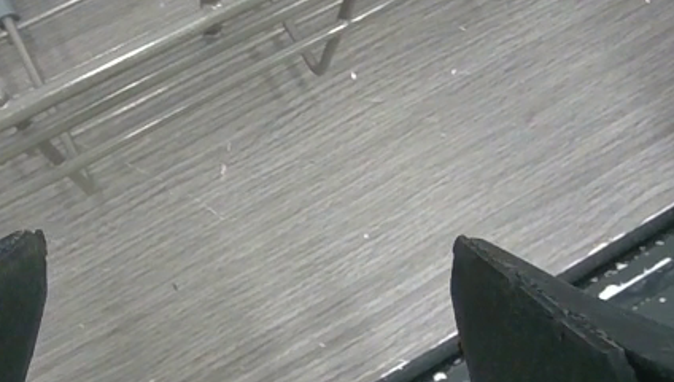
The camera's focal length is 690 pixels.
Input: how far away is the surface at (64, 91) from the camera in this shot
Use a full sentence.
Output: Measured from the camera, the surface at (64, 91) is 16 cm away.
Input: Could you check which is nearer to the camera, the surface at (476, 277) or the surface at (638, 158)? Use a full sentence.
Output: Of the surface at (476, 277) and the surface at (638, 158), the lower depth value goes to the surface at (476, 277).
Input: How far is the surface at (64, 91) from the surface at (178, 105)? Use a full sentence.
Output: The surface at (64, 91) and the surface at (178, 105) are 16 cm apart.
